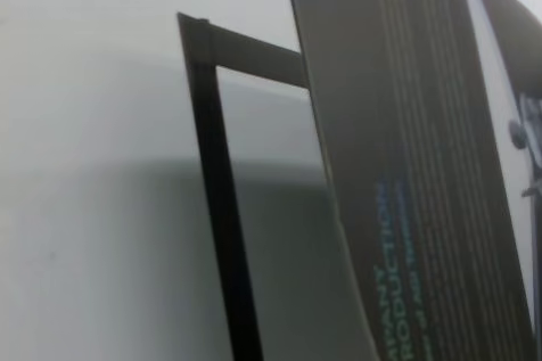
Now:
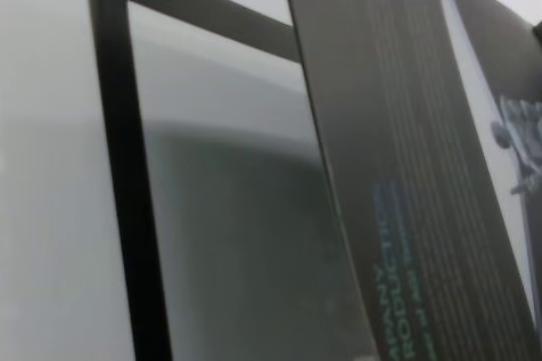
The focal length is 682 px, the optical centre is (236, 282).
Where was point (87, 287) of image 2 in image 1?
[150, 326]
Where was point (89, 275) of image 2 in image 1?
[151, 315]
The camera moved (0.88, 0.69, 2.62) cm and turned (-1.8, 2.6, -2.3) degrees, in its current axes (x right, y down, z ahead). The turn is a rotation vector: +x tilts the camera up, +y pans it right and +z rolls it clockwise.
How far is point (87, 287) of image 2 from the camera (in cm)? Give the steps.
Same point in image 1: (150, 326)
Lens distortion: small
Without the rotation = (150, 326) rotated by (1.8, -2.6, 2.3) degrees = (117, 301)
Shift in x = 117 - 87 = 30 px
Pixels from centre = 117 - 236 = -119 px
Depth = (focal length × move right - pixels from centre × move ahead) / shift = (682 × 0.88 - (-119) × 2.62) / 30 = (600.16 - (-311.78)) / 30 = 911.94 / 30 = 30.4 cm
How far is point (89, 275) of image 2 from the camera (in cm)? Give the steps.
Same point in image 1: (151, 315)
Lens distortion: small
Without the rotation = (151, 315) rotated by (1.8, -2.6, 2.3) degrees = (119, 290)
Shift in x = 119 - 89 = 30 px
Pixels from centre = 119 - 236 = -117 px
Depth = (focal length × move right - pixels from centre × move ahead) / shift = (682 × 0.88 - (-117) × 2.62) / 30 = (600.16 - (-306.54)) / 30 = 906.7 / 30 = 30.2 cm
